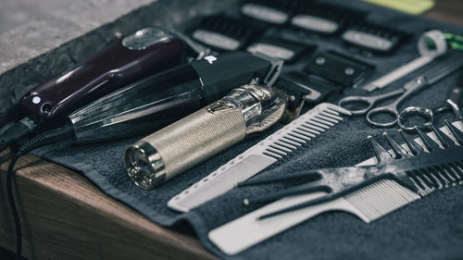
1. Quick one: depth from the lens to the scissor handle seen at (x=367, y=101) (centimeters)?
~78.5 centimeters
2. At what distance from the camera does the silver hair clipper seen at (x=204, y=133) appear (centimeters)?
~69.4 centimeters
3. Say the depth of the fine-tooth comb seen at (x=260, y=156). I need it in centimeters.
~70.9 centimeters
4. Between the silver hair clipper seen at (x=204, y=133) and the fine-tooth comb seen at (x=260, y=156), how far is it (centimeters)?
~5.2 centimeters
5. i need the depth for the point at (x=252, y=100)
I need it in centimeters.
~72.6 centimeters
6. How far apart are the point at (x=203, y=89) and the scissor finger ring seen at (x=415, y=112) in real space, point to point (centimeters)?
~19.2 centimeters
